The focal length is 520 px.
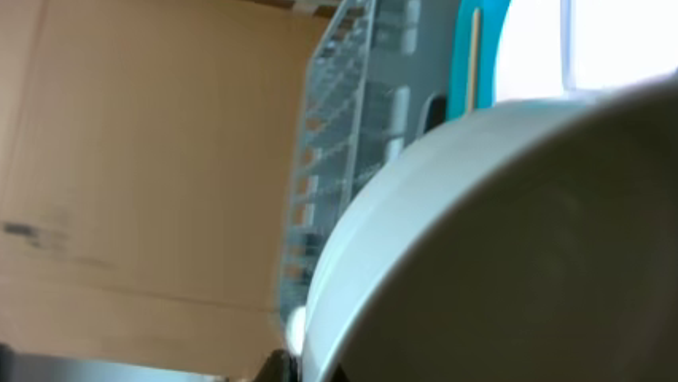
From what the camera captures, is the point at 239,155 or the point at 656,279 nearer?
the point at 656,279

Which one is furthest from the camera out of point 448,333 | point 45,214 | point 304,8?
point 304,8

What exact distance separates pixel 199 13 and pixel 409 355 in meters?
1.070

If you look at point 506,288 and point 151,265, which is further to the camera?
point 151,265

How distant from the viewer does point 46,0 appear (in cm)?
99.8

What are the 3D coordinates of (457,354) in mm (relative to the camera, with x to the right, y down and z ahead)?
(30, 41, 133)

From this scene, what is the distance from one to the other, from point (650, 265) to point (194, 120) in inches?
39.67

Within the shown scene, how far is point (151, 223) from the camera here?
103.0 centimetres

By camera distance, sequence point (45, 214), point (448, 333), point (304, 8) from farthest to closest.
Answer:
point (304, 8) > point (45, 214) > point (448, 333)

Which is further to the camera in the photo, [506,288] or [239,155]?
[239,155]

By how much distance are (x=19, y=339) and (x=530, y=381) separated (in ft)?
3.590

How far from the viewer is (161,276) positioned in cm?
103.0

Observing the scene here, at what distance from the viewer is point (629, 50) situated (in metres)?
0.317

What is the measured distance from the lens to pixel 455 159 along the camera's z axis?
0.085 m

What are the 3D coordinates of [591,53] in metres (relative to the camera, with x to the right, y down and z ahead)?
(0.166, -0.091, 0.351)

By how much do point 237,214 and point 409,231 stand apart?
3.354 feet

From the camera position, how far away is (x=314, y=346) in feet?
0.264

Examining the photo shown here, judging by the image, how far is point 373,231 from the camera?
89 mm

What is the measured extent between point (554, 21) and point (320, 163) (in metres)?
0.612

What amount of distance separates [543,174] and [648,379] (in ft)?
0.208

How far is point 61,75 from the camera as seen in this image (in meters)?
0.996

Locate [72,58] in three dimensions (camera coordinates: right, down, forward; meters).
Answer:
(-0.539, -0.269, 1.002)

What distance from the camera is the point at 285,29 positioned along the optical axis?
1.107 meters
